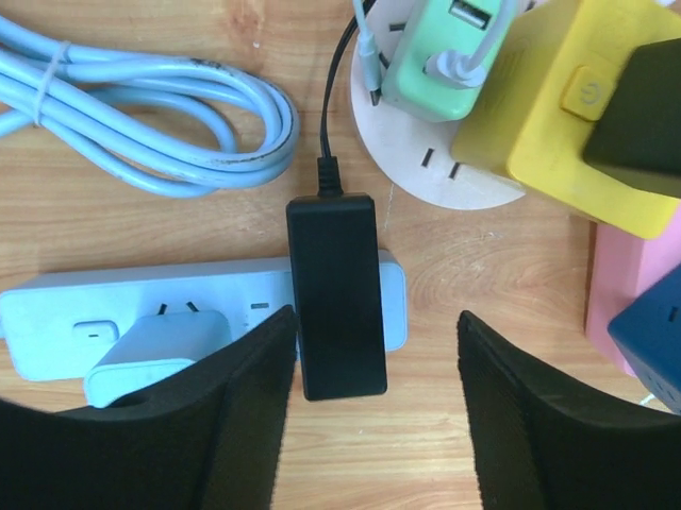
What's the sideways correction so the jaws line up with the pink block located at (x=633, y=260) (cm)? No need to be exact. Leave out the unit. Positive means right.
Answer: 11
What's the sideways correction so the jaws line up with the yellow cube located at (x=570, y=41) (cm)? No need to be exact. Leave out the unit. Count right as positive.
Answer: 5
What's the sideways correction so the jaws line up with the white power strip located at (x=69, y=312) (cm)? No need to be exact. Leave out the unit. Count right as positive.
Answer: -13
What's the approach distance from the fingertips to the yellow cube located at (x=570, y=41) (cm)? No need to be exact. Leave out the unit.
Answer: 4
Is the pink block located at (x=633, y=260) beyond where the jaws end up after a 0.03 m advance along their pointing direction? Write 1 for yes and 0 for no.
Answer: 1
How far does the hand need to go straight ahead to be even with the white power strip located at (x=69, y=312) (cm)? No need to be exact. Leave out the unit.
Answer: 2
